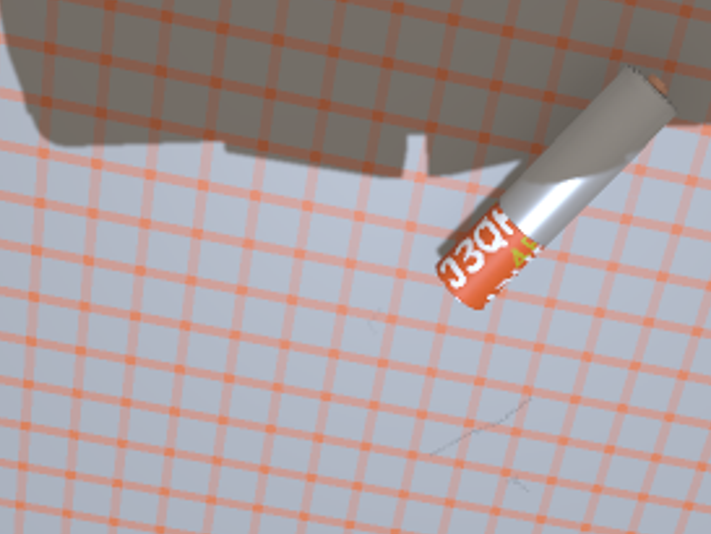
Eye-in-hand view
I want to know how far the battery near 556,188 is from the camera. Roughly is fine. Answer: 15 cm
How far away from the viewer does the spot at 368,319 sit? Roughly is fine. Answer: 17 cm
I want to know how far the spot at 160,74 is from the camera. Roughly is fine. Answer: 16 cm
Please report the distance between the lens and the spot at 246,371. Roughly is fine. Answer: 18 cm
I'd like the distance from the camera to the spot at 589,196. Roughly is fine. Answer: 15 cm
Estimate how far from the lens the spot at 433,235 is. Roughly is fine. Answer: 17 cm
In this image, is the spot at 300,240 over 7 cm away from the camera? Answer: yep
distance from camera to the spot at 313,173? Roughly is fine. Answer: 16 cm
